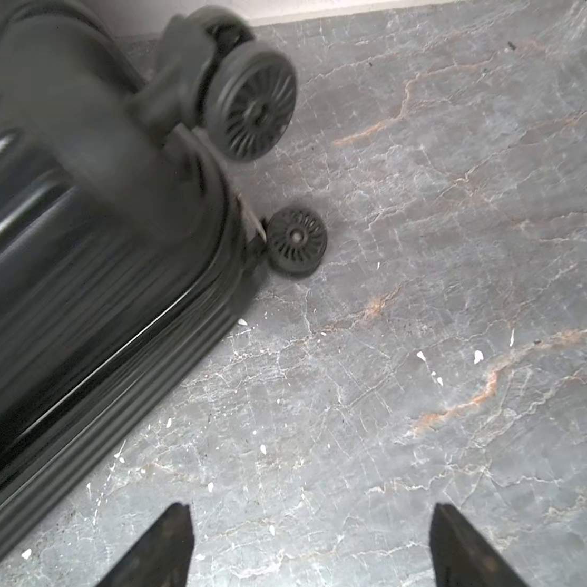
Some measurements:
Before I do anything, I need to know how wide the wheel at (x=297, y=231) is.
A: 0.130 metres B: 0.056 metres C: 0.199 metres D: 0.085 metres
B
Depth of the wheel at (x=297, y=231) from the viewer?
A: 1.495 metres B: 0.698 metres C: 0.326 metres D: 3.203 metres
C
